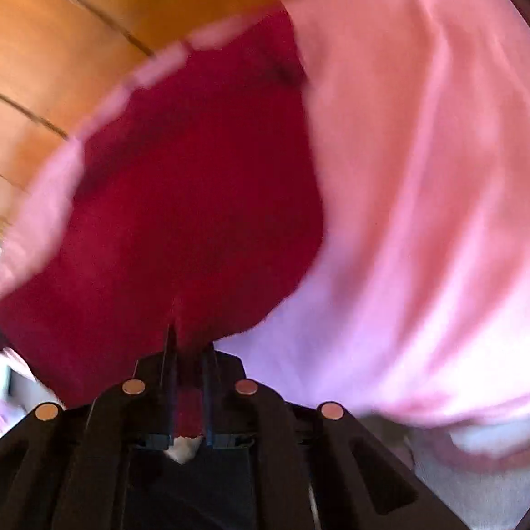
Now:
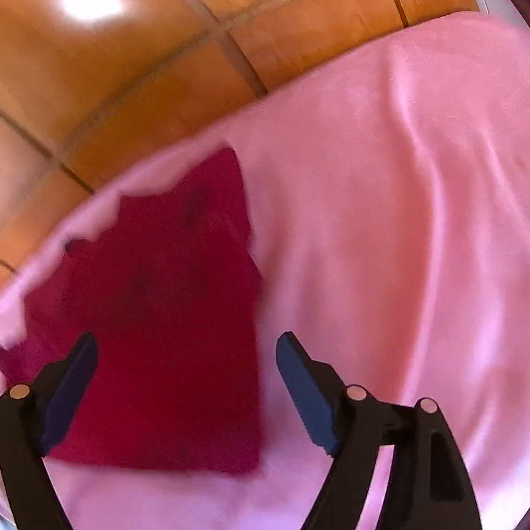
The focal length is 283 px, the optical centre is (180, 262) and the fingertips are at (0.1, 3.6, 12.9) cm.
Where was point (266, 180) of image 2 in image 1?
[312, 35]
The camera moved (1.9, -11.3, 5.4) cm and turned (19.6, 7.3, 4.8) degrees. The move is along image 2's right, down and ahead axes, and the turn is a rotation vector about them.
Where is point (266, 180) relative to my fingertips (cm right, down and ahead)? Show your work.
In image 1: (312, 35)
Lens distortion: too large to triangulate
Depth ~ 27.0 cm
Right of the camera ~ 8.8 cm
Down from the camera ~ -8.4 cm
Offset = (right, down, depth) - fingertips = (8.8, -8.4, 27.0) - (0.1, 3.6, 12.9) = (8.7, -12.0, 14.1) cm
Would closing now pinch that exact spot? no
